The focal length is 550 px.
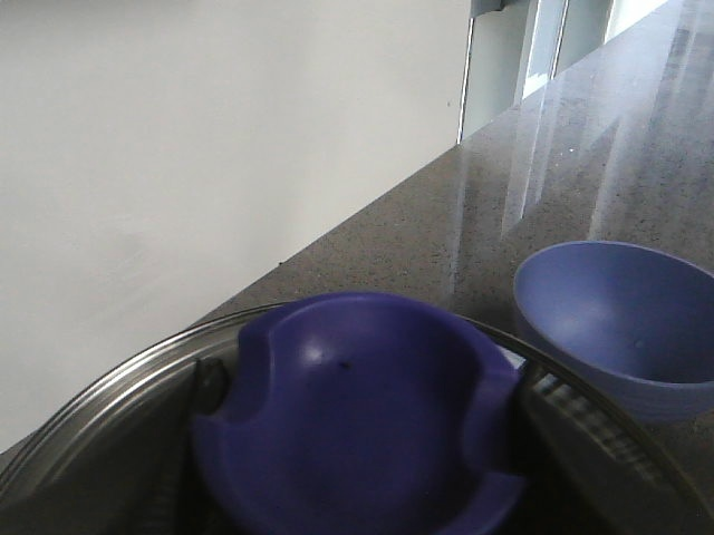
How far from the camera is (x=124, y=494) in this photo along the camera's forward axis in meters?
0.080

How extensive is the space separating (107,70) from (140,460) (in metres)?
0.281

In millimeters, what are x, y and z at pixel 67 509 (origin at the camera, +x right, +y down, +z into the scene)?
(-34, 31, 65)

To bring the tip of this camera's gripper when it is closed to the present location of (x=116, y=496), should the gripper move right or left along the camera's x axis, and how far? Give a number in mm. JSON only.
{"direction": "left", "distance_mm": 33}

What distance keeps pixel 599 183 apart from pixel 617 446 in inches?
24.54

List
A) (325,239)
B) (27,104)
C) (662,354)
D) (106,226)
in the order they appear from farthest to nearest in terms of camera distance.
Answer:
(325,239), (662,354), (106,226), (27,104)

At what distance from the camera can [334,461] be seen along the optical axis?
0.101m

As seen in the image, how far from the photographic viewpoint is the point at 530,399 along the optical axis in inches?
3.91

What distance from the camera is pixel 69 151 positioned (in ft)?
1.007

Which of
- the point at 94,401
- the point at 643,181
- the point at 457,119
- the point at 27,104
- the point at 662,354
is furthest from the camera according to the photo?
the point at 457,119

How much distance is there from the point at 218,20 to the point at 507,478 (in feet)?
1.133

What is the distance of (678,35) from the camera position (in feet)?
4.062

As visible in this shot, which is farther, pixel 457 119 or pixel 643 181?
pixel 457 119

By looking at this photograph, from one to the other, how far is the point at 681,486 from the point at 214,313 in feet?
1.337

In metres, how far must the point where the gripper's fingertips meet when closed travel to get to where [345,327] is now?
0.016

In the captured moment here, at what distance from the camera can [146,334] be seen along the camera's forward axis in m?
0.402

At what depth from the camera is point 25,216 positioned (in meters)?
0.301

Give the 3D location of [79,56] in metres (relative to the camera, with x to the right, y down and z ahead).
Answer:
(-0.148, -0.100, 0.295)

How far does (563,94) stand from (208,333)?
0.864 meters

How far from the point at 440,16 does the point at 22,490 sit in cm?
59.4

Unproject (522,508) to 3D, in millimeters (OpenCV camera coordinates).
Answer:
(27, 44, 92)

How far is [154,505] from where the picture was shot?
9.0 cm

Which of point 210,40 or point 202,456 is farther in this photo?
point 210,40

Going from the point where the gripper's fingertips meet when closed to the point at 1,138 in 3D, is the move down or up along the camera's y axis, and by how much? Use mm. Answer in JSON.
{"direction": "up", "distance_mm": 86}

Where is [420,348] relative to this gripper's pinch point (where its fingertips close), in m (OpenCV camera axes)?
(0.014, -0.011, 0.000)

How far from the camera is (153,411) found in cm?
9.1

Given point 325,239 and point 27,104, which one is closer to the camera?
point 27,104
